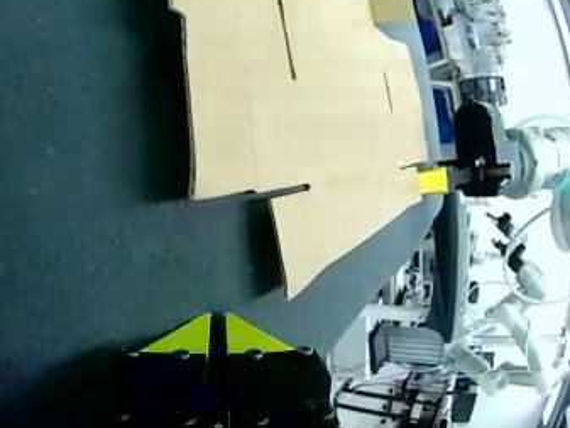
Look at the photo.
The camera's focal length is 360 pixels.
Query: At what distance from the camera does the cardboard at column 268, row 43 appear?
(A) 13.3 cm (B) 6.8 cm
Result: A
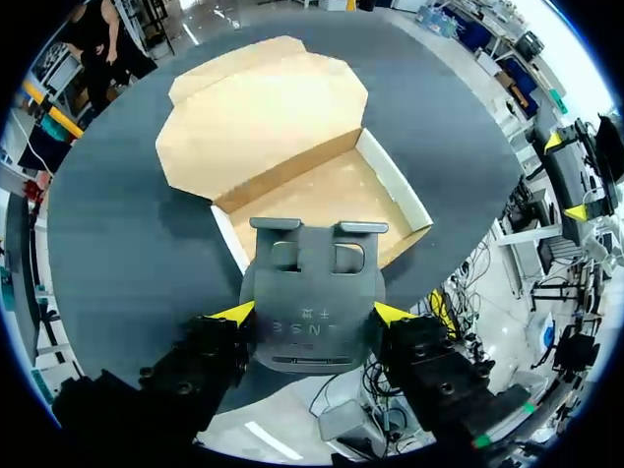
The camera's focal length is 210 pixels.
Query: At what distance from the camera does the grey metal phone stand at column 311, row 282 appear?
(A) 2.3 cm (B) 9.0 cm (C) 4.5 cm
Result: B
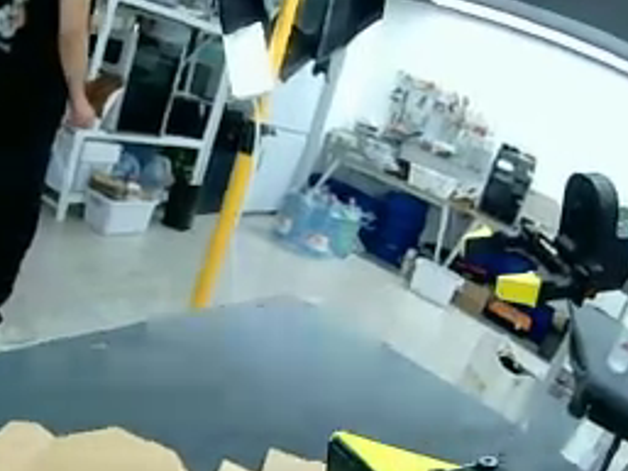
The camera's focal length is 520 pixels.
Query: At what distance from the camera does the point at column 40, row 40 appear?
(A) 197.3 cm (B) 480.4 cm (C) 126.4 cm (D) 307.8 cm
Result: C
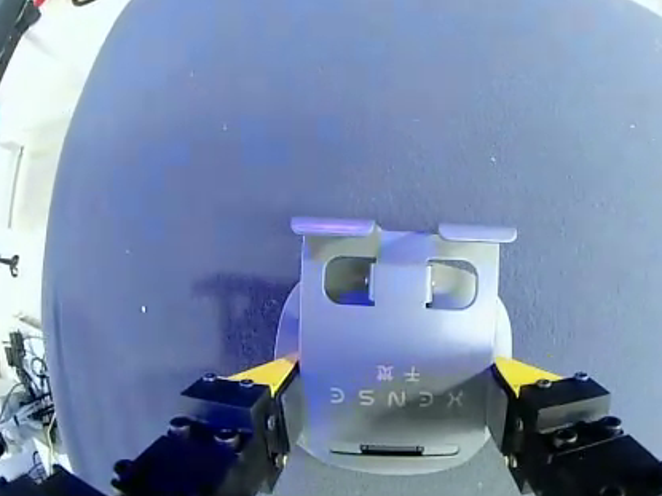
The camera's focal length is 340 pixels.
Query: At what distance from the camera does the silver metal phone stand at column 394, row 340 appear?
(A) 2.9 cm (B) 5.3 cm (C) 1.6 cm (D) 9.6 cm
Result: D
